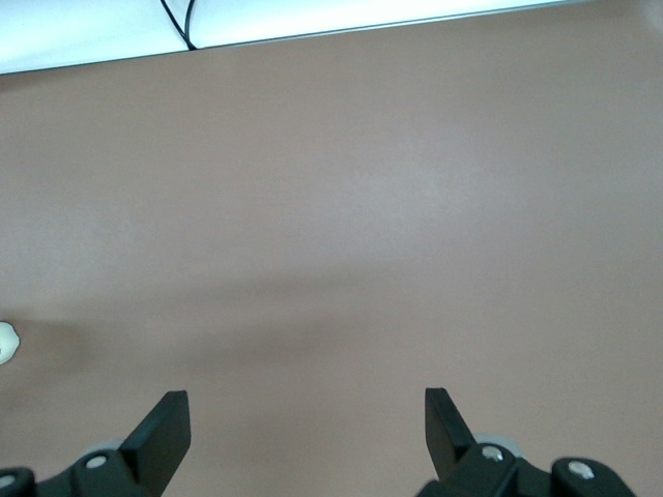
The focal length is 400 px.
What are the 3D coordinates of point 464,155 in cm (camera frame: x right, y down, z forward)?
(20.0, -14.5, 61.3)

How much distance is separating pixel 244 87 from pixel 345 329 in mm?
412

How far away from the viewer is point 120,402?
65.4 centimetres

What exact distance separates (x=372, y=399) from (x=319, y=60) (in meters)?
0.537

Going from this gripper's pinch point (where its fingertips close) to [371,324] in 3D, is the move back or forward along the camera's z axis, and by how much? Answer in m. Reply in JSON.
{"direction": "forward", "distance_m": 0.467}

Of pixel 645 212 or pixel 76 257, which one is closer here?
pixel 645 212

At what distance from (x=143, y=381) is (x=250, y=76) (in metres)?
0.521

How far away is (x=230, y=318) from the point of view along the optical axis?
2.102ft

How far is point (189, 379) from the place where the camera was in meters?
0.648

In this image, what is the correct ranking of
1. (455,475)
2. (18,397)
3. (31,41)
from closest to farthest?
(455,475) → (31,41) → (18,397)

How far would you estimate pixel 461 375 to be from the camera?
627mm

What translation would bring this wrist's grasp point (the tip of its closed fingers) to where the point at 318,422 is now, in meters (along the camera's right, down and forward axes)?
(-0.014, 0.218, 0.477)

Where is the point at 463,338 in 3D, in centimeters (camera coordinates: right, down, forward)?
(20.2, 13.7, 62.5)

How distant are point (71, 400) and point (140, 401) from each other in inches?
4.60

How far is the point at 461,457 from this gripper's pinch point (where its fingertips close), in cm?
7.0

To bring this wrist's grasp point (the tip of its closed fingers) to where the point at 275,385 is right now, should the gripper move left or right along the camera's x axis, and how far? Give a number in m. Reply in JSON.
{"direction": "left", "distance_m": 0.084}

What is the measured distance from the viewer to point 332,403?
0.638 meters

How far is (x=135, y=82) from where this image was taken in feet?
2.076

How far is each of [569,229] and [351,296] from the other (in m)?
0.349

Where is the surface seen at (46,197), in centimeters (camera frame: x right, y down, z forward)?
(-46.9, -8.6, 64.7)

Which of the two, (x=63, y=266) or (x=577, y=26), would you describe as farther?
(x=63, y=266)

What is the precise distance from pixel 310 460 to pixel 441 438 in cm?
59.5

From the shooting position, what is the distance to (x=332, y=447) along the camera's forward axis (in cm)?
64.1

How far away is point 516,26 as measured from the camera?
60.1cm

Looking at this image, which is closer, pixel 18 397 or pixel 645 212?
pixel 645 212

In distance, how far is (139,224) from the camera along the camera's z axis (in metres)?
0.642

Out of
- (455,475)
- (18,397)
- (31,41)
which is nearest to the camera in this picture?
(455,475)
